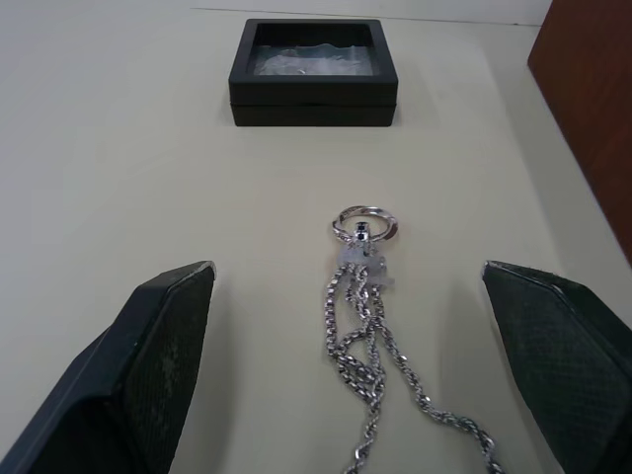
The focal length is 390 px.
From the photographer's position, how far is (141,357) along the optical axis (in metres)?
0.060

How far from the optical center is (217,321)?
0.100 meters

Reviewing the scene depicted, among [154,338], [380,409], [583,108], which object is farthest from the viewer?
[583,108]

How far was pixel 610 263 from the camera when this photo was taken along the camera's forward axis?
0.115 m

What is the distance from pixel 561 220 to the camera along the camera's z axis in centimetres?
12.6

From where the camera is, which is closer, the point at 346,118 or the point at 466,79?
the point at 346,118

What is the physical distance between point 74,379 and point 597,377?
8.0cm

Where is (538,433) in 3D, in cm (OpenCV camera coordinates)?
(4.8, 4.3, 8.2)

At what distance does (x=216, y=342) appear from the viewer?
0.316ft

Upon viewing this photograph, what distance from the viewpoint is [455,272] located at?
11.0 centimetres

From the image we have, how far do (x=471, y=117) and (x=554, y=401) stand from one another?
12.8 cm

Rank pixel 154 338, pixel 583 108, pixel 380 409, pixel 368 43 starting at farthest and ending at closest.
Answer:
pixel 368 43 > pixel 583 108 > pixel 380 409 > pixel 154 338

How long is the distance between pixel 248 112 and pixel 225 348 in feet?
0.327

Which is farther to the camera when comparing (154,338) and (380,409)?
(380,409)

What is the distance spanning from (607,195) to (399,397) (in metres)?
0.101

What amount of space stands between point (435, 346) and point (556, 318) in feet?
0.103

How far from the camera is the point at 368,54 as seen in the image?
0.608ft

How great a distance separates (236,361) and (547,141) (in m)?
0.147

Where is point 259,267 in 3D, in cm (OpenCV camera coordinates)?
(-1.6, 0.9, 11.2)

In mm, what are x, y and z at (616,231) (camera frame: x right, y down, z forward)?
(95, -1, 122)

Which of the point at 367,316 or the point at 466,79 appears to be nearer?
the point at 367,316

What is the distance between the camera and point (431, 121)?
16.4 cm

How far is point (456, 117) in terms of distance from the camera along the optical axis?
0.167 metres
